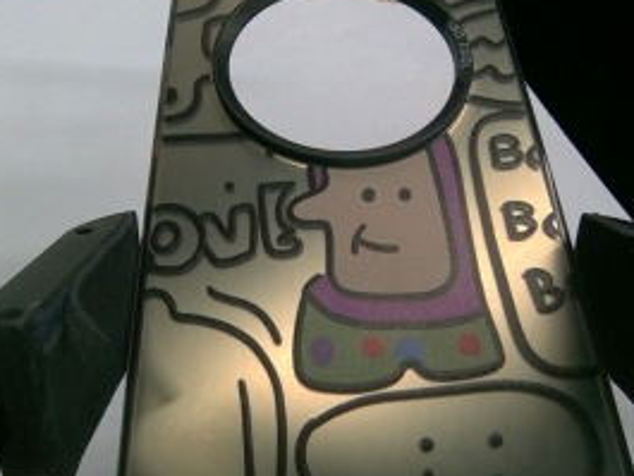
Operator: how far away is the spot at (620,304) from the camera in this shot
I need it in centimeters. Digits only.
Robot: 8.2
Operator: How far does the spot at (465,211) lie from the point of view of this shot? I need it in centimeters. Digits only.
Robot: 8.7
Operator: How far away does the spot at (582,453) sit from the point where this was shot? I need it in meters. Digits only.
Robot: 0.072
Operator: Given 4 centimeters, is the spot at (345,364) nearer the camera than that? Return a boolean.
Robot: false
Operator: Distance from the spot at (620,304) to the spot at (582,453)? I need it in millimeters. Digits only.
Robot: 24
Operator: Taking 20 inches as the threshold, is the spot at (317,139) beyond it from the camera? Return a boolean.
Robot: false
